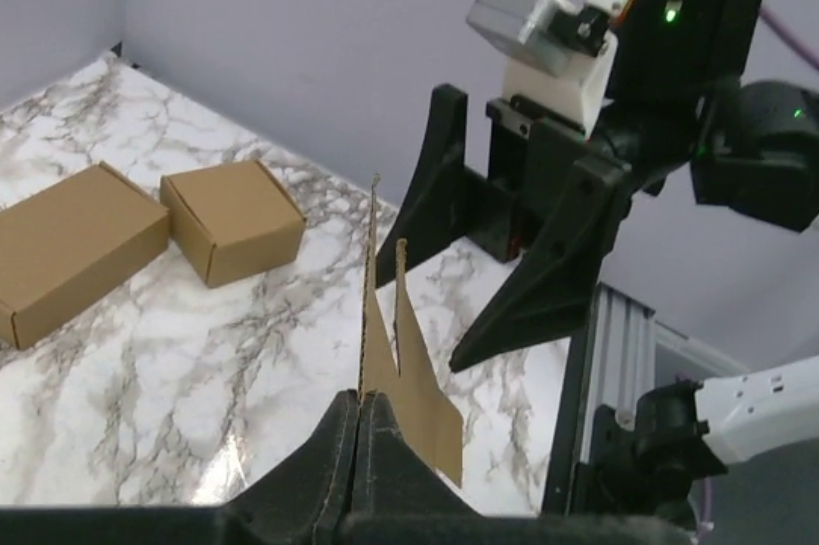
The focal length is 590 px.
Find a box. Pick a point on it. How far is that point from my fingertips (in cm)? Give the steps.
Where the fingertips would meet: pixel (362, 405), depth ~ 14.9 cm
Box: pixel (23, 270), depth ~ 48.3 cm
Forward = object depth - fingertip depth = 48.3 - 14.9 = 33.4 cm
Right of the fingertips ~ -29.4 cm
Down from the fingertips ~ -6.8 cm
Distance = sqrt(forward**2 + right**2 + down**2) = sqrt(33.4**2 + (-29.4)**2 + (-6.8)**2) = 45.0 cm
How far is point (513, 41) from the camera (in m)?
0.261
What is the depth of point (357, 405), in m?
0.132
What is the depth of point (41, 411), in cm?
47.4
